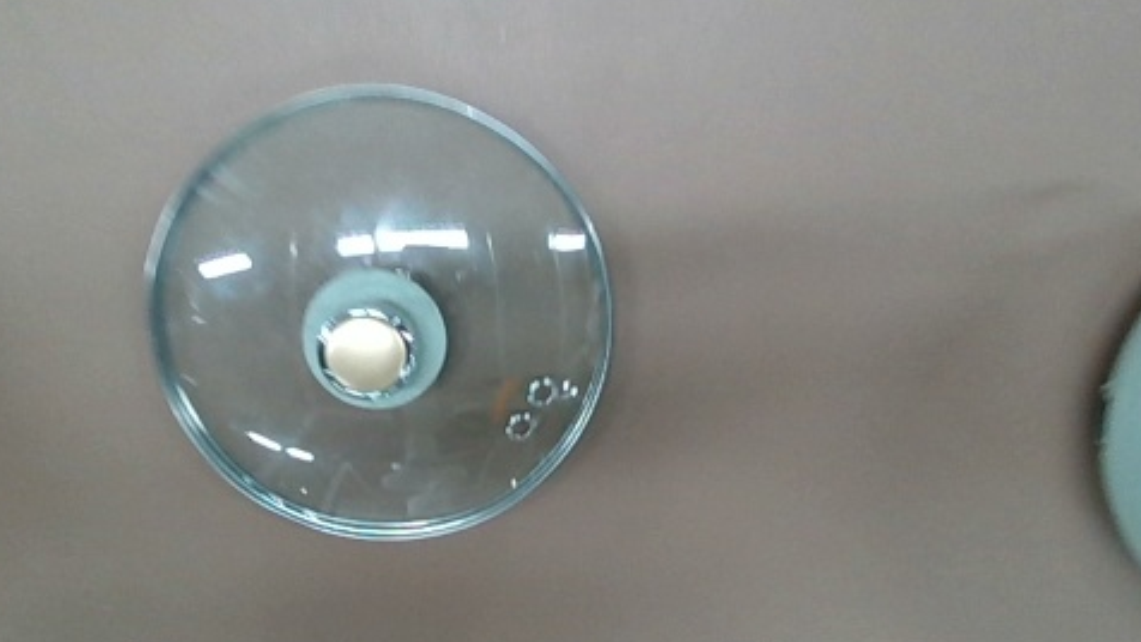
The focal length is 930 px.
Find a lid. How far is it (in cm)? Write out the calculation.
Position in the image: (379, 298)
Opposite edges: (217, 151), (544, 478)
Apparent span = √((544 - 217)² + (478 - 151)²) = 462 px
Physical span ≈ 23.6 cm
Depth = focal length · physical span / apparent span = 930 · 23.6 / 462 = 47.5 cm
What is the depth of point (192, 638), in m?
0.522
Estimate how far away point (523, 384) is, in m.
0.487
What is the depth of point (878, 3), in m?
0.443
